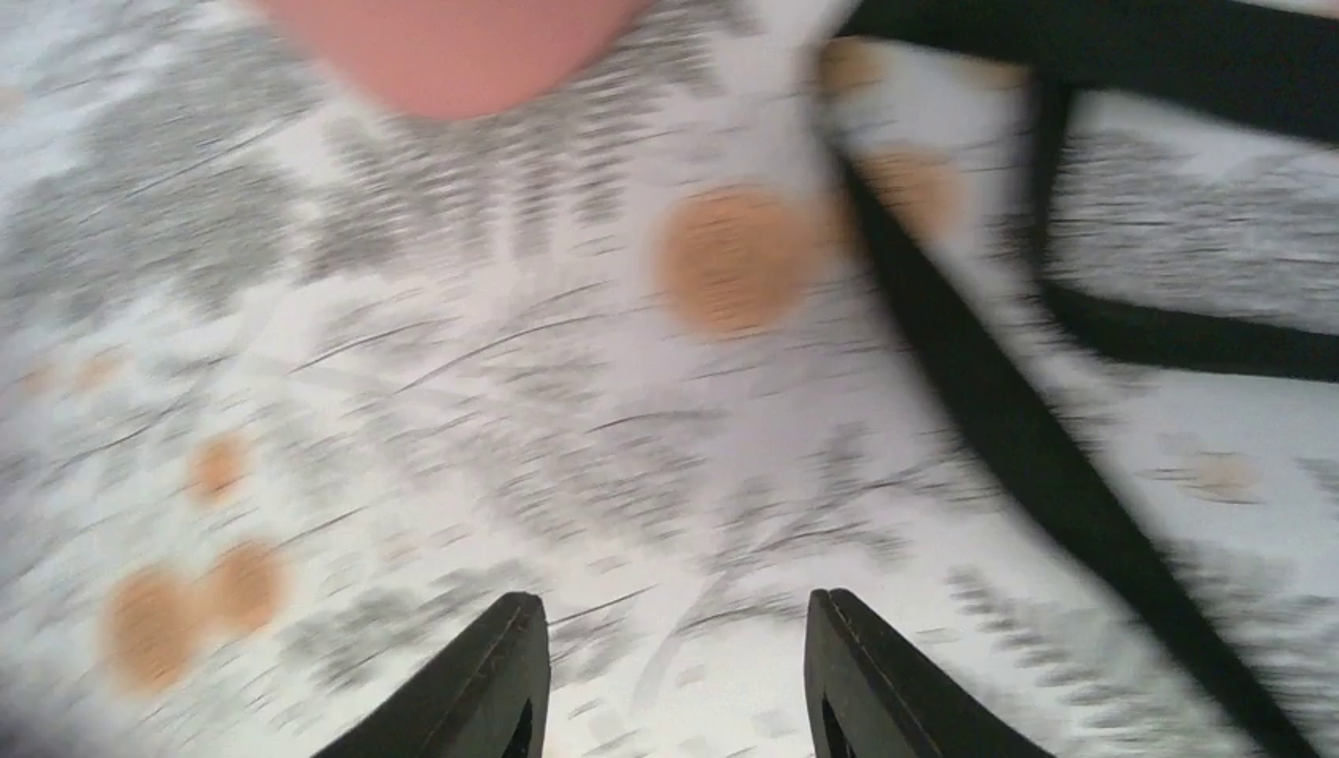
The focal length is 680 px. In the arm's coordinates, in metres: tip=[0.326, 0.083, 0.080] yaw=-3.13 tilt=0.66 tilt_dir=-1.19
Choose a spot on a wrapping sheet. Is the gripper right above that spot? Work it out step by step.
Wrapping sheet: at (430, 363)
Spot straight below the gripper: (771, 572)
Gap right in the image: about -0.097 m
Gap up in the image: about 0.056 m
Image right, in the arm's axes = (cos(yaw), sin(yaw)) = (cos(-3.13), sin(-3.13)) = (-1.000, -0.012)
Image up, in the arm's axes = (-sin(yaw), cos(yaw)) = (0.012, -1.000)
Move = gap right * image right + gap up * image up = -0.097 * (-1.000, -0.012) + 0.056 * (0.012, -1.000) = (0.098, -0.055) m
Goal = tip + move = (0.326, 0.083) + (0.098, -0.055) = (0.424, 0.028) m
Length of the move = sqrt(0.098^2 + (-0.055)^2) = 0.112 m
Lined up (within 0.02 m)? 0.112 >= 0.02, so no
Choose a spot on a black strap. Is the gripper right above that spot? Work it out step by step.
Black strap: at (1145, 46)
Spot straight below the gripper: (771, 572)
Gap right in the image: about 0.086 m
Gap up in the image: about 0.114 m
Image right, in the arm's axes = (cos(yaw), sin(yaw)) = (cos(-3.13), sin(-3.13)) = (-1.000, -0.012)
Image up, in the arm's axes = (-sin(yaw), cos(yaw)) = (0.012, -1.000)
Move = gap right * image right + gap up * image up = 0.086 * (-1.000, -0.012) + 0.114 * (0.012, -1.000) = (-0.085, -0.115) m
Goal = tip + move = (0.326, 0.083) + (-0.085, -0.115) = (0.241, -0.032) m
Length of the move = sqrt((-0.085)^2 + (-0.115)^2) = 0.143 m
Lined up (within 0.02 m)? 0.143 >= 0.02, so no
